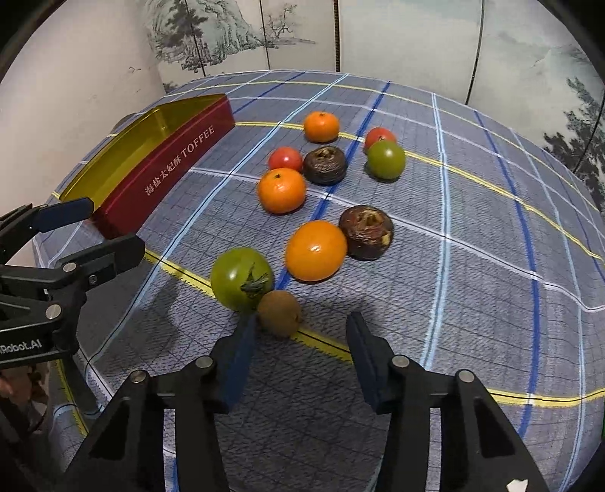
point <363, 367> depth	0.079 m
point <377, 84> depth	0.369 m
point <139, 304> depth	0.145 m
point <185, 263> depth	0.162 m
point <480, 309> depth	0.124 m
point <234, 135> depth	0.262 m
